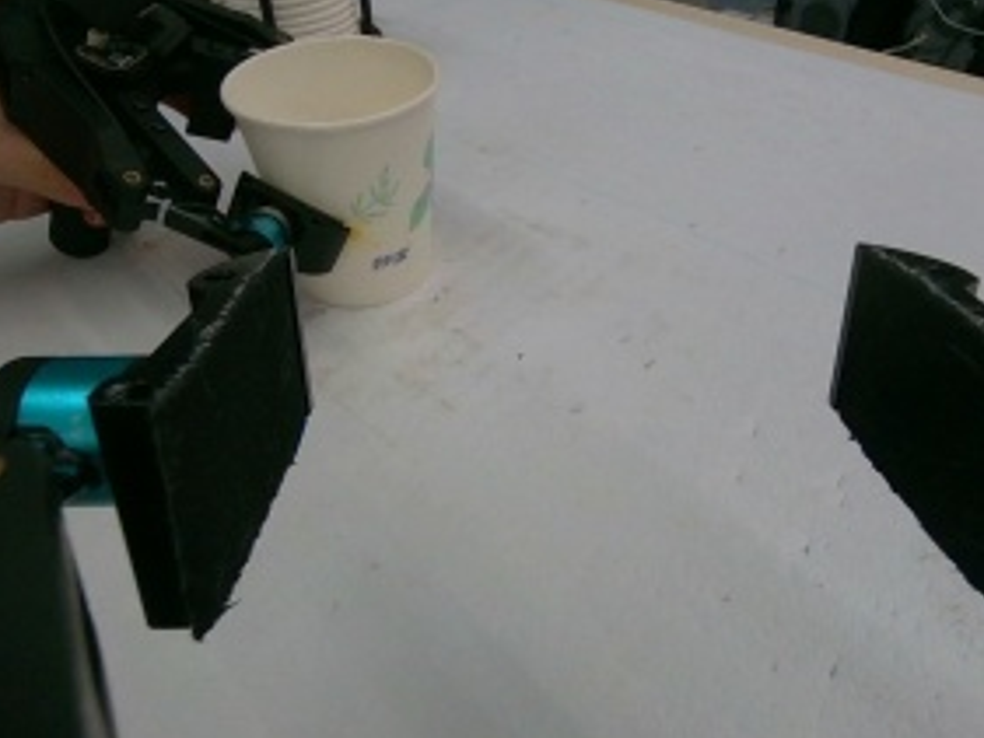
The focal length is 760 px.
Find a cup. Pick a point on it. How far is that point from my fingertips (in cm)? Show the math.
Where the fingertips would meet: at (570, 379), depth: about 11.2 cm
Cup: at (327, 99), depth: about 29.3 cm
Ahead = object depth - fingertip depth = 29.3 - 11.2 = 18.1 cm
Right of the fingertips: about -7.9 cm
Down from the fingertips: about -9.7 cm
Total distance = sqrt(ahead^2 + right^2 + down^2) = sqrt(18.1^2 + (-7.9)^2 + (-9.7)^2) = 22.0 cm
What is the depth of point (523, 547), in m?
0.210
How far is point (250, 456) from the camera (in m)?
0.090
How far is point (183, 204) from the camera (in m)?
0.242
